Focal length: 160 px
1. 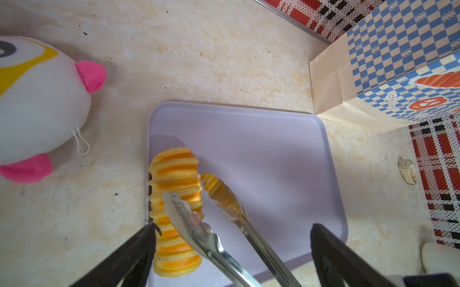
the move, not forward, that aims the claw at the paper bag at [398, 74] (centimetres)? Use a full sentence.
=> Before approaching the paper bag at [398, 74], the arm must first move 27.5 centimetres right and 6.2 centimetres up.
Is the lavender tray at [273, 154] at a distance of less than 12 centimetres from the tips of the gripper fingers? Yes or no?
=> no
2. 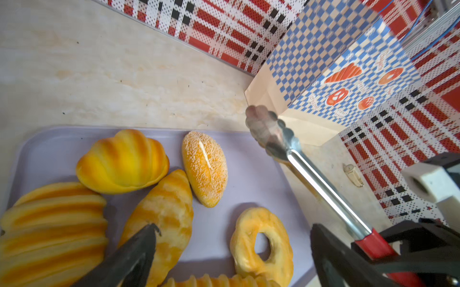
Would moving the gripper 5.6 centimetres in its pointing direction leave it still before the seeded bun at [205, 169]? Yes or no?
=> yes
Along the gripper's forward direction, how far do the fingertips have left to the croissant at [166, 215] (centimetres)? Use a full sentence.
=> In the pointing direction, the distance still to close between the jaws and the croissant at [166, 215] is 5.6 centimetres.
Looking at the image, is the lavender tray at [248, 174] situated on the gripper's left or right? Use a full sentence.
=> In the photo, the lavender tray at [248, 174] is found to the right of the gripper.
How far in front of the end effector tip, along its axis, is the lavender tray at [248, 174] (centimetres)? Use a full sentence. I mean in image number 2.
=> The approach depth from the fingertips to the lavender tray at [248, 174] is about 19.6 centimetres.
